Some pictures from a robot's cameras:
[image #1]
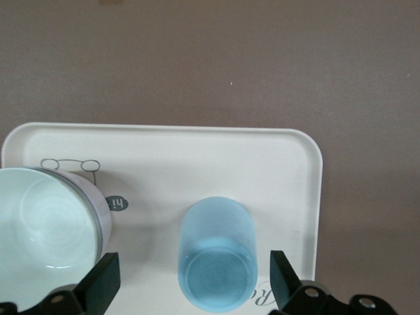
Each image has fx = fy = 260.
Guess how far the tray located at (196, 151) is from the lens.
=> About 24.9 cm
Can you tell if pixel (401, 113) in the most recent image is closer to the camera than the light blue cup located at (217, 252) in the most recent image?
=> No
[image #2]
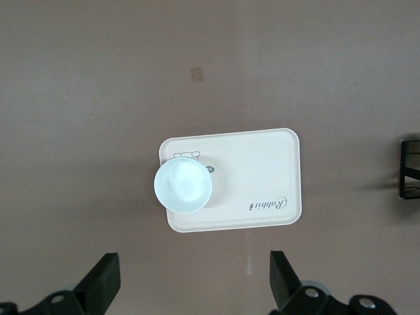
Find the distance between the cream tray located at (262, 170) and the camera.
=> About 56.6 cm
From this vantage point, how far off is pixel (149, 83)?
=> About 54.3 cm
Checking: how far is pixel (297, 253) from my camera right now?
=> About 59.8 cm
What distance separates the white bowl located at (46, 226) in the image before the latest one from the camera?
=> About 24.1 cm
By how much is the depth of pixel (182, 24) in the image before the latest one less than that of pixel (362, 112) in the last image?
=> 30.2 cm
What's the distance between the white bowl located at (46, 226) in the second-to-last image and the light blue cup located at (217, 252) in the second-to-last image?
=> About 18.0 cm
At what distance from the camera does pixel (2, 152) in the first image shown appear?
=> About 24.1 cm
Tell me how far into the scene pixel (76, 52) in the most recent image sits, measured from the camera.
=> About 53.6 cm
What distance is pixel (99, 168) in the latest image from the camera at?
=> About 57.6 cm
